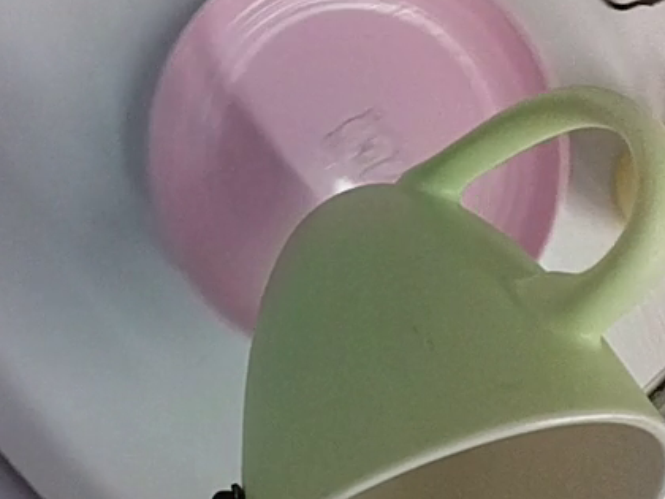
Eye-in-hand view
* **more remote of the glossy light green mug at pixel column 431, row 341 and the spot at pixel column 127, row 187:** spot at pixel column 127, row 187
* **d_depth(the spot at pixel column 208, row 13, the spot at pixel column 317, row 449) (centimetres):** 14
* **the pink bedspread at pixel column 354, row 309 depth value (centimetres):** pink bedspread not found
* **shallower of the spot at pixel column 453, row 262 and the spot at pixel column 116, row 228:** spot at pixel column 453, row 262
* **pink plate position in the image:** column 303, row 137
